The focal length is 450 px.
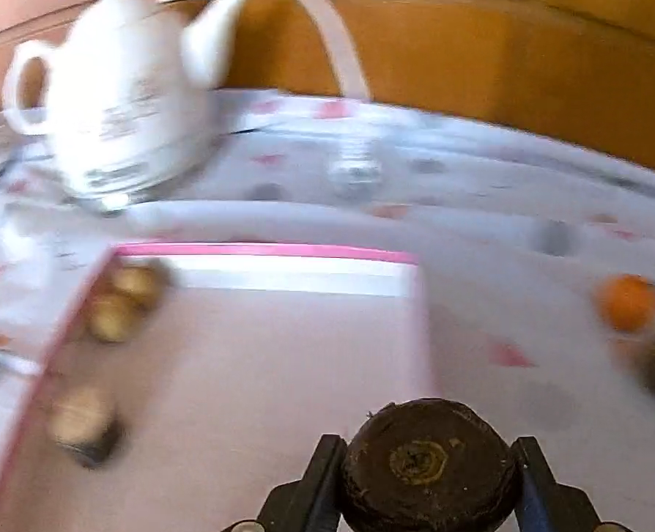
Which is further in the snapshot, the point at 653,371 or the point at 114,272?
the point at 114,272

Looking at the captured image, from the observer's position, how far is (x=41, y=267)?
0.954 feet

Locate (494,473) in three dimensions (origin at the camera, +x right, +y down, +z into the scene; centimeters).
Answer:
(3.5, 4.5, 8.6)

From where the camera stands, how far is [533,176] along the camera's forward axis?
0.37 m

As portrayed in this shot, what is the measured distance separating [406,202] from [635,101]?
0.887ft

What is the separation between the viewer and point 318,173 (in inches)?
14.67

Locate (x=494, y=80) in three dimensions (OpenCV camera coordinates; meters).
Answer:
(0.152, -0.186, 0.393)

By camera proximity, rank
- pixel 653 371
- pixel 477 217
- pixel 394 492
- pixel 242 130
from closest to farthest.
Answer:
pixel 394 492 < pixel 653 371 < pixel 477 217 < pixel 242 130

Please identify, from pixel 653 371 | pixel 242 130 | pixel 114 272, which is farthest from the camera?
pixel 242 130

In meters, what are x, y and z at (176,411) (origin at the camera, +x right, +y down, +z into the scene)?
(-0.075, 0.067, 0.202)

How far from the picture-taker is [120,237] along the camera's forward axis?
0.31 metres

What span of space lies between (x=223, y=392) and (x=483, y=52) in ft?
1.21

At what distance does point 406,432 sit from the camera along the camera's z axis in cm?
9.9

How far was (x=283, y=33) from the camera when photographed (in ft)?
1.35

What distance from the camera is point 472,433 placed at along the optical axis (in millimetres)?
95

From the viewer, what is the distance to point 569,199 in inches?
13.78

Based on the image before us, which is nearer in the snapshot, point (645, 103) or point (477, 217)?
point (477, 217)

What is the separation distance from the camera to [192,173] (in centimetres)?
38.6

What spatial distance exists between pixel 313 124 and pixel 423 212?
16.5 centimetres

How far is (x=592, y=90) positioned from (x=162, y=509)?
47.5 centimetres

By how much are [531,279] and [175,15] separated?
0.36 m

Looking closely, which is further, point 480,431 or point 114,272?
point 114,272

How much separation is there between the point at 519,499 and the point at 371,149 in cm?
36.0
